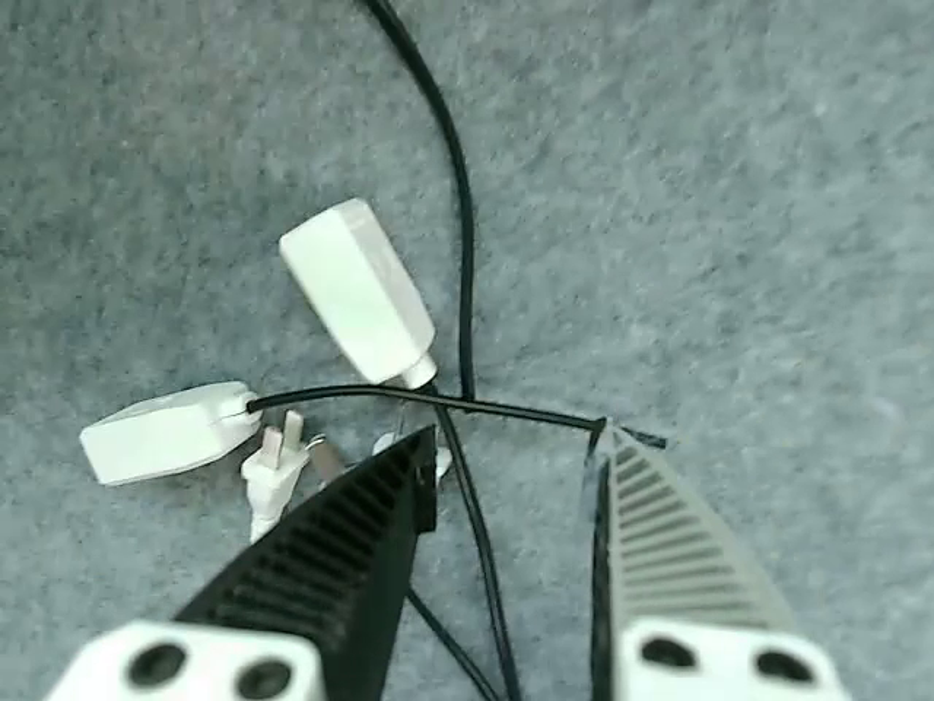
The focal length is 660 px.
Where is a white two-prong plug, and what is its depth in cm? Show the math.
Pixel: (270, 470)
Endpoints: (252, 510), (300, 415)
Span in pixels = sqrt((300 - 252)**2 + (510 - 415)**2) = 106 px
Physical span ~ 3.5 cm
Distance from the camera = focal length * physical span / span in pixels = 660 * 3.5 / 106 = 21.8 cm
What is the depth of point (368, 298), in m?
0.176
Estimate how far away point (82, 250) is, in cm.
22.1
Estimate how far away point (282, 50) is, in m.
0.192
